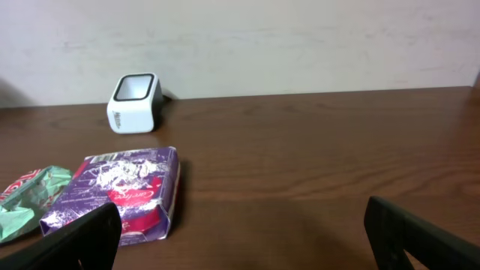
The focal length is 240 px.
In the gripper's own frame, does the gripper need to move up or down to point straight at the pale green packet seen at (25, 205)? down
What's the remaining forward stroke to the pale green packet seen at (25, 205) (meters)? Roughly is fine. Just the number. 0.15
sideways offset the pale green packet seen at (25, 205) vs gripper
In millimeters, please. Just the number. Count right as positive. -248
